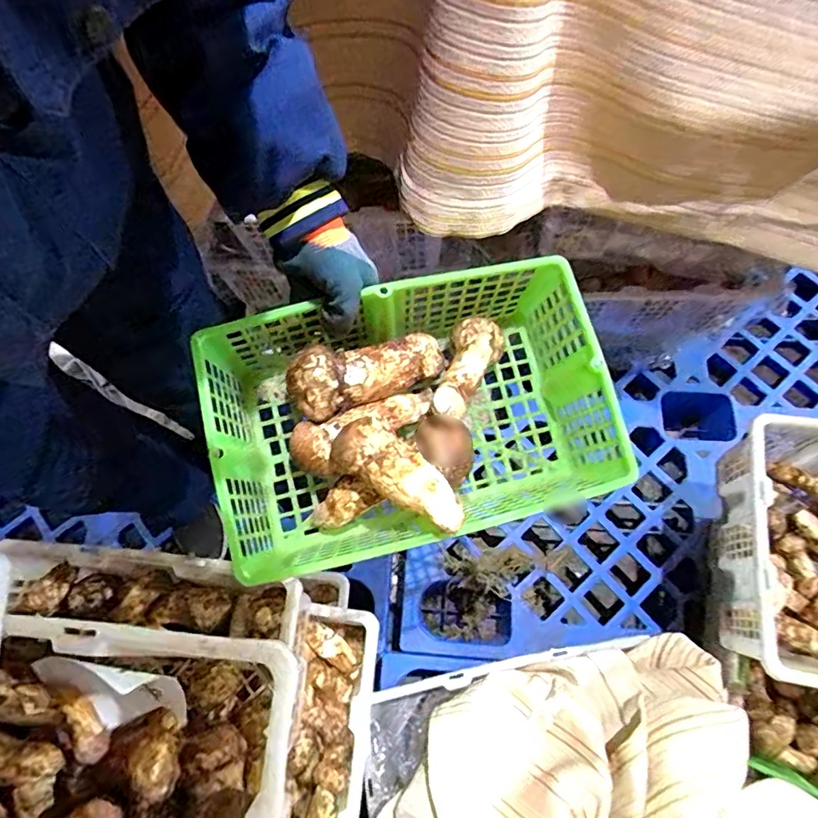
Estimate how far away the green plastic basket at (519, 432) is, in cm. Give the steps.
Edges: (209, 461), (606, 363)
Real span: about 37.9 cm
Span in pixels = sqrt((606 - 209)^2 + (461 - 363)^2) = 409 px
Focal length: about 510 px
Distance from the camera = focal length * real span / span in pixels = 510 * 37.9 / 409 = 47.3 cm
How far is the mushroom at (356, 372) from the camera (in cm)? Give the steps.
Edges: (286, 395), (436, 339)
Real span: about 15.0 cm
Span in pixels = sqrt((436 - 286)^2 + (395 - 339)^2) = 160 px
Distance from the camera = focal length * real span / span in pixels = 510 * 15.0 / 160 = 47.8 cm
